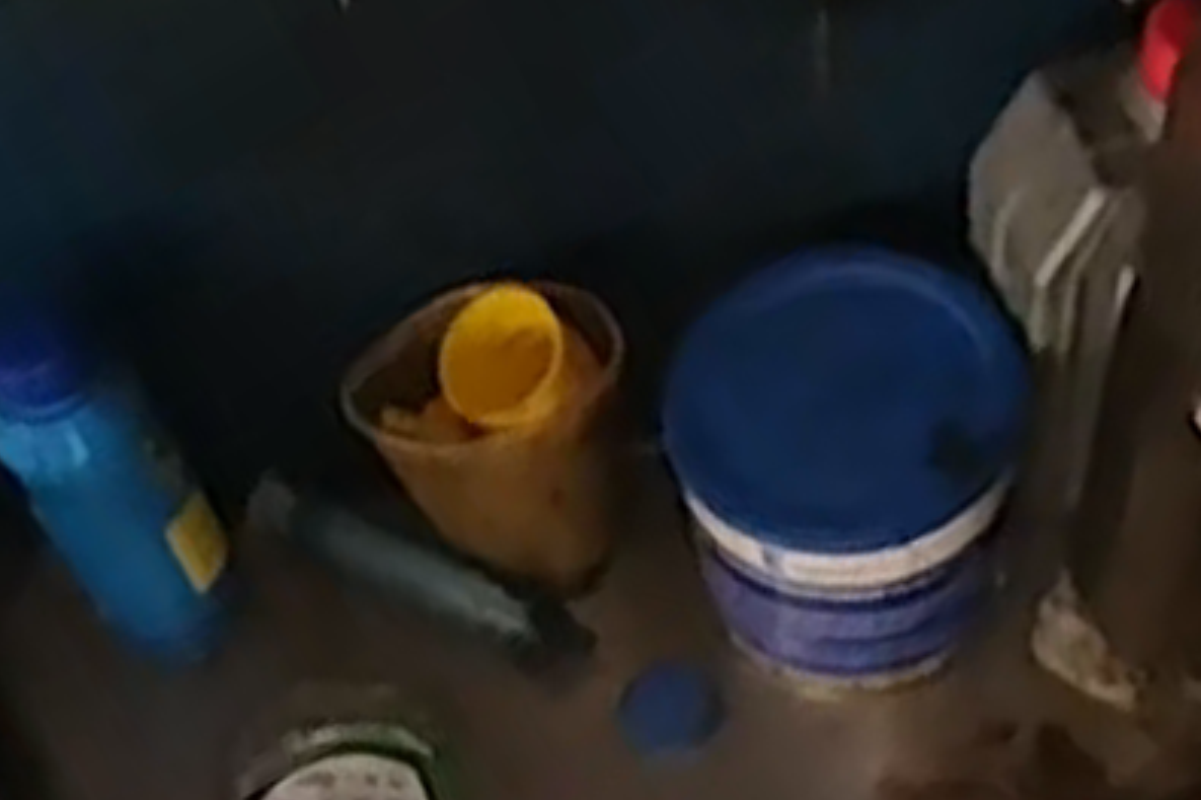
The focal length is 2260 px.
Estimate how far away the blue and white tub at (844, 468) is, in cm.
69.8
